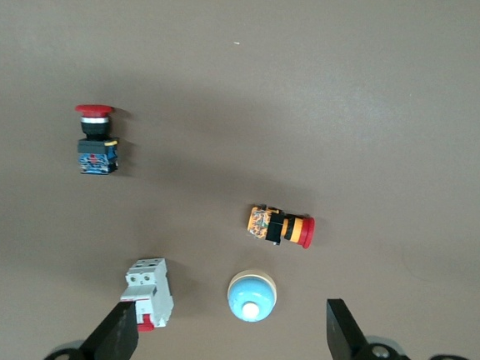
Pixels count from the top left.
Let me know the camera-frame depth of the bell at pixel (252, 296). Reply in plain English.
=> Measured from the camera, the bell at pixel (252, 296) is 396 millimetres away.
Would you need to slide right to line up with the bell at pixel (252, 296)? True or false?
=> True.
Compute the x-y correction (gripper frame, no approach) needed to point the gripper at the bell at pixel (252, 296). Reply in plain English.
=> The in-plane displacement from the gripper axis to the bell at pixel (252, 296) amounts to 12 millimetres right and 100 millimetres down.
